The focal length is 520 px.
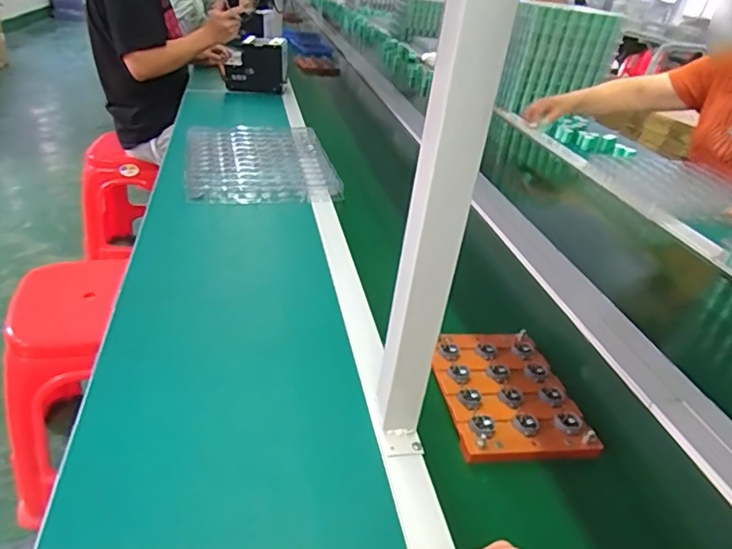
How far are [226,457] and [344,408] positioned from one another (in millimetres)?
159

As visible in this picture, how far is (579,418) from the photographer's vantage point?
0.594 m

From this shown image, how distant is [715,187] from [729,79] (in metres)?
0.321

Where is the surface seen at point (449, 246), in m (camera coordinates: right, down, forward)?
(0.070, -0.024, 0.445)

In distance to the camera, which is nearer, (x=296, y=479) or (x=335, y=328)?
(x=296, y=479)

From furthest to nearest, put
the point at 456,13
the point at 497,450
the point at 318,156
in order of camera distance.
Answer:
the point at 318,156 > the point at 497,450 > the point at 456,13

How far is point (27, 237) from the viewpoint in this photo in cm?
201.8

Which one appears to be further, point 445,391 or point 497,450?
point 445,391

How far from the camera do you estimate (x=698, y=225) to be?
4.017ft

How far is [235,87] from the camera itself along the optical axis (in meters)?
1.698

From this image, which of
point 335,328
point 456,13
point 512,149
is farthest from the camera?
point 512,149

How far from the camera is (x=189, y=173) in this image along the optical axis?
104.2 cm

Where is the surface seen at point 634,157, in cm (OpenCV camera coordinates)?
(74.5, -32.7, 149.4)

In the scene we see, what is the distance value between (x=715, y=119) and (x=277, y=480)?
1.463 m

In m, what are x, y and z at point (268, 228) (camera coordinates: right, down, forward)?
(-0.170, -0.079, 0.896)

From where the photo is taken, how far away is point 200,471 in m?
0.628

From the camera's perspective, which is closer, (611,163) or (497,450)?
(497,450)

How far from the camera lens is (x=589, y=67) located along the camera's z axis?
6.134 ft

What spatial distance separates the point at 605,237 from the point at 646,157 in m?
0.588

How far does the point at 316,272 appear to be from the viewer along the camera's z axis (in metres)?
0.819

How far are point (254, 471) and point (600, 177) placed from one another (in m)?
1.139

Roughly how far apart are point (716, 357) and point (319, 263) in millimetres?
761

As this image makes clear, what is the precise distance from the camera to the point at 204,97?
1.601m
